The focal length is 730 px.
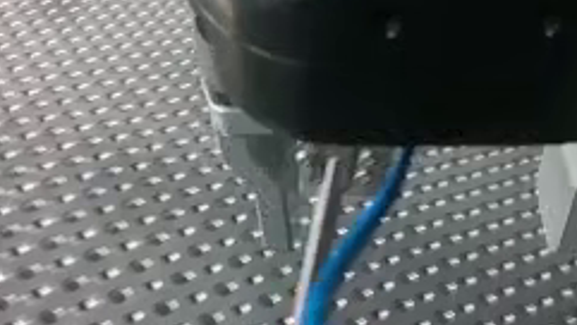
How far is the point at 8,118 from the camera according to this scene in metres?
0.413

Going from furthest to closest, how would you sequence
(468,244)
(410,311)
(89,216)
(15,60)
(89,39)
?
1. (89,39)
2. (15,60)
3. (468,244)
4. (89,216)
5. (410,311)

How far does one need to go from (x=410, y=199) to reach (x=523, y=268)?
7.4cm

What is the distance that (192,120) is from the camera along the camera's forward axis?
1.444ft

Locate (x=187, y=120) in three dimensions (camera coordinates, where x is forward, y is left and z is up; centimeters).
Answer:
(43.9, 5.9, 2.4)

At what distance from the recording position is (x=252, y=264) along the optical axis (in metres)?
0.344

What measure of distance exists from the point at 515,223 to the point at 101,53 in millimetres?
282

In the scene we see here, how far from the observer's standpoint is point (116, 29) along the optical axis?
518 millimetres

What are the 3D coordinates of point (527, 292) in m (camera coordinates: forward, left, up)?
(0.354, -0.120, -0.066)

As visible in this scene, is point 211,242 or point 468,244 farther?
point 468,244

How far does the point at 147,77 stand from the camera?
473mm

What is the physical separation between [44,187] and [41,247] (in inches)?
1.69

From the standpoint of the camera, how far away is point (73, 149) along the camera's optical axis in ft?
1.308

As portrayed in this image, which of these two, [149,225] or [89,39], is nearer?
[149,225]

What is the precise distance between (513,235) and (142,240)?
197 millimetres

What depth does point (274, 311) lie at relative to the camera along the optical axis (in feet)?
1.051

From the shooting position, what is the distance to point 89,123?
421 millimetres

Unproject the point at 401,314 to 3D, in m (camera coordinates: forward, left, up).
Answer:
(0.330, -0.052, -0.070)

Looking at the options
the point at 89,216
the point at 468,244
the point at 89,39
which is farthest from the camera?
the point at 89,39

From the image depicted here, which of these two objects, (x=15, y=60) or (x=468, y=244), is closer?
(x=468, y=244)

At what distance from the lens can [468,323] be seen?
33.0 cm

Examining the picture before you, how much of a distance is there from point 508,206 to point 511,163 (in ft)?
0.162

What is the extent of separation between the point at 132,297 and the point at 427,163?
7.96 inches
